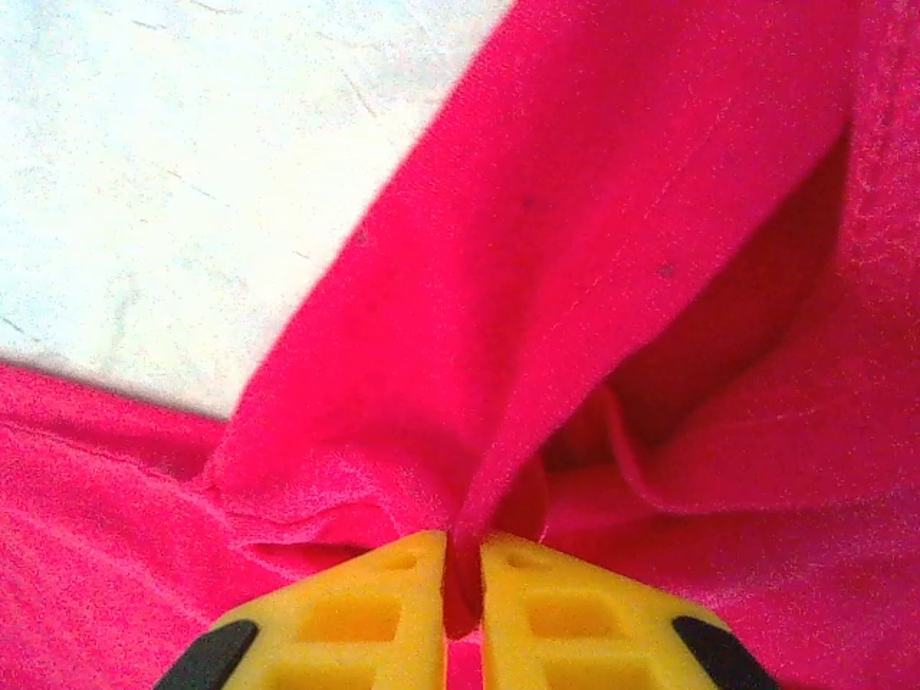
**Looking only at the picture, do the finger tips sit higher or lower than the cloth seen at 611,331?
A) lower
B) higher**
A

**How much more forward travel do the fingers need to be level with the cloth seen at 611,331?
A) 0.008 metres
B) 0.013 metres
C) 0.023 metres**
C

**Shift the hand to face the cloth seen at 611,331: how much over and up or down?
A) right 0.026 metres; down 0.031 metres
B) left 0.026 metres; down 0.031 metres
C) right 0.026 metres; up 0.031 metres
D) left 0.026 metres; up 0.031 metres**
C

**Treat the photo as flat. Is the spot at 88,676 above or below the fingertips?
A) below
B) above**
A

